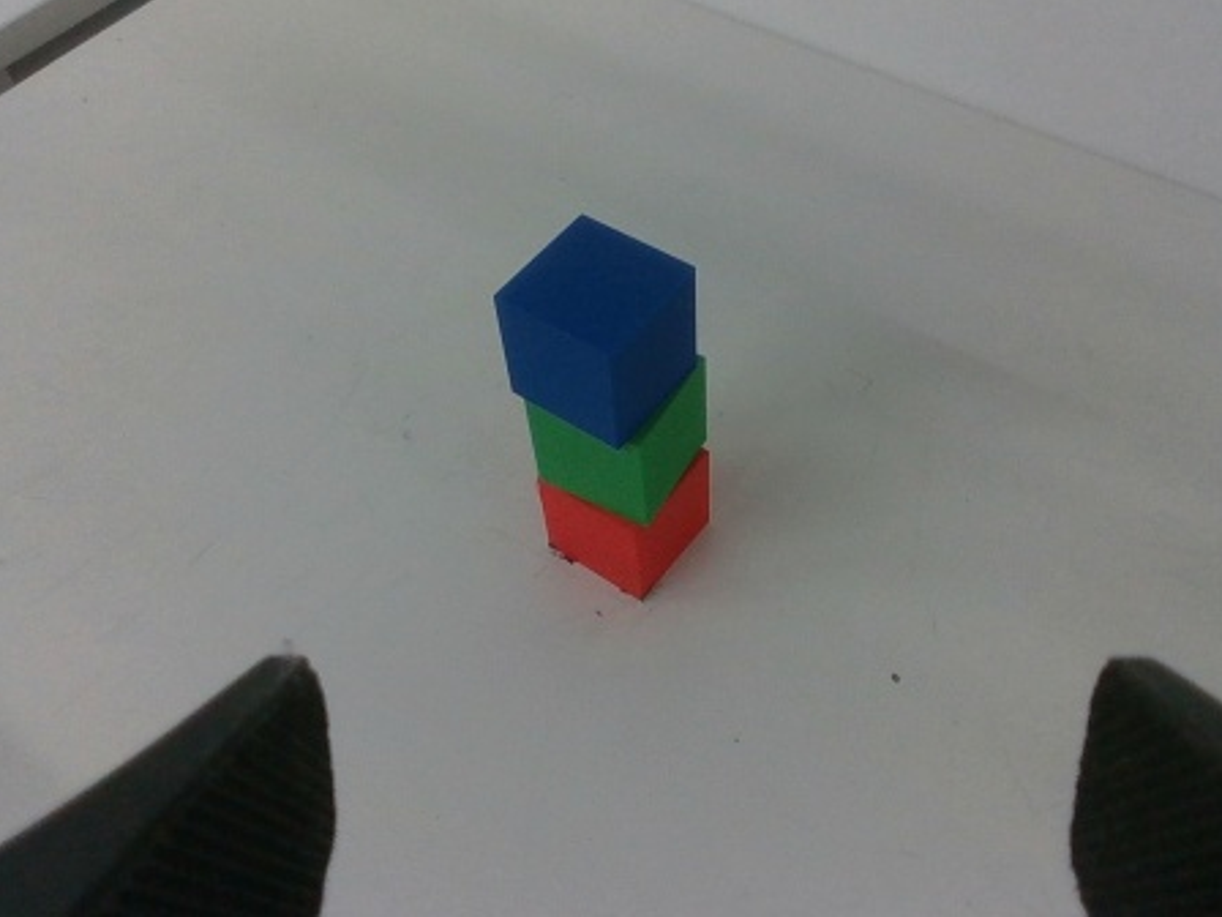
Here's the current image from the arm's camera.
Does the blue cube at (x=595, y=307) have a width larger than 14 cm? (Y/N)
N
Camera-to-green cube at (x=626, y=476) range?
45.9 cm
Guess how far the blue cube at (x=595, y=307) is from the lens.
41.5 cm
